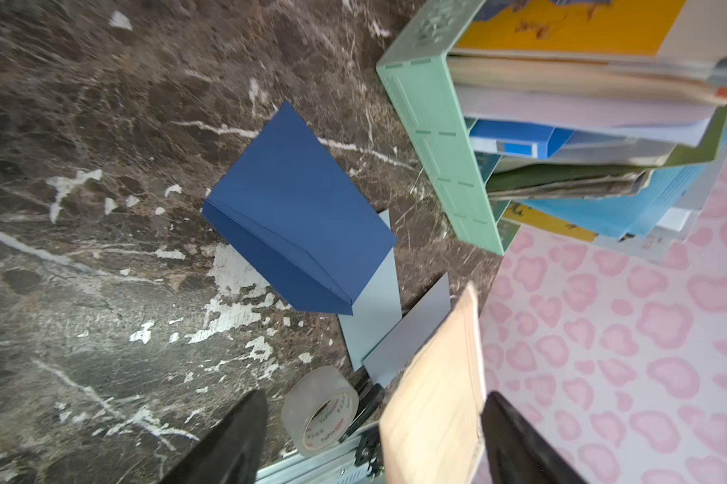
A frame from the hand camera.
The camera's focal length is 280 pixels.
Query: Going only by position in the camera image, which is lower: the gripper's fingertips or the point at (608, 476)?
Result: In the camera image, the point at (608, 476) appears lower than the gripper's fingertips.
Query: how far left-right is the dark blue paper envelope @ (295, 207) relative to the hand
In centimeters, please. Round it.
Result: Taken left-right from the claw, the dark blue paper envelope @ (295, 207) is located 8 centimeters to the left.
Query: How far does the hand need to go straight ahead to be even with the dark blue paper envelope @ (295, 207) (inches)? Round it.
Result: Only counting the approach direction, the dark blue paper envelope @ (295, 207) is forward of the fingertip plane by 8 inches.
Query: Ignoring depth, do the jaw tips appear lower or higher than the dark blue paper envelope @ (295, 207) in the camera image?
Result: In the camera image, the jaw tips appear lower than the dark blue paper envelope @ (295, 207).
